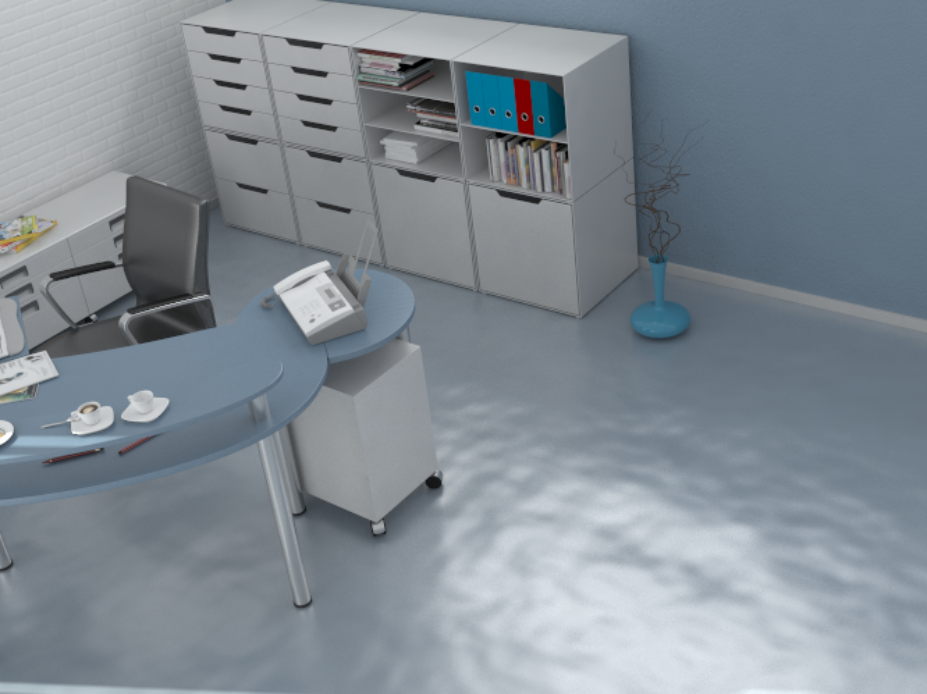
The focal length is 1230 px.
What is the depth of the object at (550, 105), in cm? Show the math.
Edges: (545, 82), (550, 137)
True size ≈ 23.4 cm
Apparent size = √((550 - 545)² + (137 - 82)²) = 55 px
Depth = focal length × true size / apparent size = 1230 × 23.4 / 55 = 523.3 cm
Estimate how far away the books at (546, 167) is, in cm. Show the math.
Edges: (546, 141), (547, 192)
True size ≈ 22.1 cm
Apparent size = √((547 - 546)² + (192 - 141)²) = 51 px
Depth = focal length × true size / apparent size = 1230 × 22.1 / 51 = 533.0 cm
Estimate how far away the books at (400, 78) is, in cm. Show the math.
Edges: (358, 82), (433, 74)
True size ≈ 35.1 cm
Apparent size = √((433 - 358)² + (82 - 74)²) = 75 px
Depth = focal length × true size / apparent size = 1230 × 35.1 / 75 = 575.6 cm
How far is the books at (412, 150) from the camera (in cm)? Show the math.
Edges: (380, 141), (440, 149)
True size ≈ 28.5 cm
Apparent size = √((440 - 380)² + (149 - 141)²) = 61 px
Depth = focal length × true size / apparent size = 1230 × 28.5 / 61 = 574.7 cm
